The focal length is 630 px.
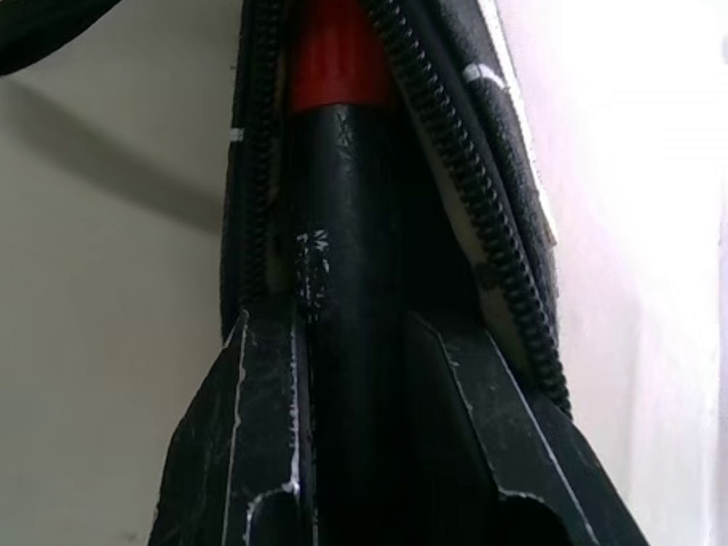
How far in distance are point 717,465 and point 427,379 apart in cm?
25.7

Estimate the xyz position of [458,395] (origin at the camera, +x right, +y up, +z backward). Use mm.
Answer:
(10, -13, -69)

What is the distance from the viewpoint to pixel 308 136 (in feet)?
0.31

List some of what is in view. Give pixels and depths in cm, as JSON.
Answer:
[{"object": "red marker", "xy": [337, 58], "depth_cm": 9.5}]

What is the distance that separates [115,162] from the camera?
13.8 centimetres

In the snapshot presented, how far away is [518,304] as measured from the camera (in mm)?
79

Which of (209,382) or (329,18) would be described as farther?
(329,18)

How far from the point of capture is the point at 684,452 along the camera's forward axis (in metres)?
0.27

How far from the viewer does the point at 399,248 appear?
9.2cm

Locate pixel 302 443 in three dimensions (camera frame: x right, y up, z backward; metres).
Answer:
(-0.006, -0.017, -0.062)

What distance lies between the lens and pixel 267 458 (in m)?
0.06

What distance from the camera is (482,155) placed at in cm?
7.9

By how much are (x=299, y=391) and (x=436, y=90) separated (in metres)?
0.04

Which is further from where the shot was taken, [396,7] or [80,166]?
[80,166]

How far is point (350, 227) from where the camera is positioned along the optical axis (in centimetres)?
9.1

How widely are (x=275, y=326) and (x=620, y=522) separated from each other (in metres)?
0.04

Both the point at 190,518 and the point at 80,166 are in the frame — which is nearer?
the point at 190,518

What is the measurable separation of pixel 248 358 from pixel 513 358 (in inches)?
1.27
